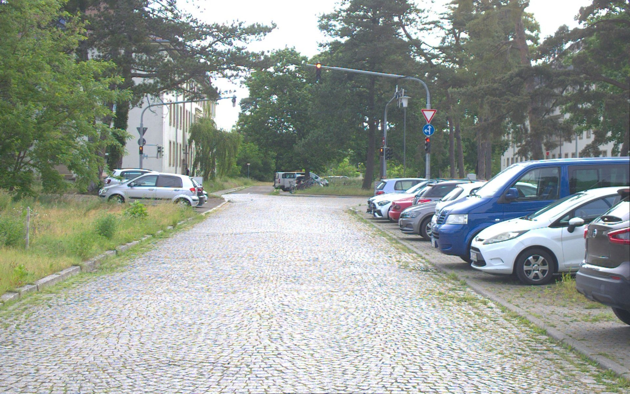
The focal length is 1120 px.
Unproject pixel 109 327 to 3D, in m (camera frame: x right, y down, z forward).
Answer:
(-2.04, 1.34, 11.26)

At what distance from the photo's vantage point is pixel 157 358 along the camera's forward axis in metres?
9.28

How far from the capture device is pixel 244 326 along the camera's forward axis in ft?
36.8

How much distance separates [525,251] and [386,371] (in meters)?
8.55

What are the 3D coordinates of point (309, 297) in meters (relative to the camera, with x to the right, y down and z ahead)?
(-0.05, 1.31, 14.24)

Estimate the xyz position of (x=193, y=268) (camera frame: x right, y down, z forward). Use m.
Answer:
(-1.97, 1.23, 18.58)

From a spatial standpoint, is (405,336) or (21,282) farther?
(21,282)

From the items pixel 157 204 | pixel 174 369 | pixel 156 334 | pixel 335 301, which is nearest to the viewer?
pixel 174 369

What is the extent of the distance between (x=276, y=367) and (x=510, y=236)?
29.5 feet

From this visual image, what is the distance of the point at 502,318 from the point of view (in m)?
13.4

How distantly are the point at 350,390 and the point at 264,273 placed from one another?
9.12 m

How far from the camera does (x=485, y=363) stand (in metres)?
9.50

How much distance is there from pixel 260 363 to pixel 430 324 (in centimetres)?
314

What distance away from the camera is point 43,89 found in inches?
1666

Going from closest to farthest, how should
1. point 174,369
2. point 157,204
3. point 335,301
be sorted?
point 174,369 → point 335,301 → point 157,204

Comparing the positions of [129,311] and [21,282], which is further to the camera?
[21,282]

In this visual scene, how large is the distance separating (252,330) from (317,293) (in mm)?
3871

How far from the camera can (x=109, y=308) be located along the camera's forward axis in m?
12.9

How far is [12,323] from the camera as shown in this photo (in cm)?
1194

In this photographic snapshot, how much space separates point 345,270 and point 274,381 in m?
10.3

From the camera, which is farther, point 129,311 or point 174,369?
point 129,311

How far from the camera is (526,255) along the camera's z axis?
55.7 feet

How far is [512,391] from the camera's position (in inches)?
327
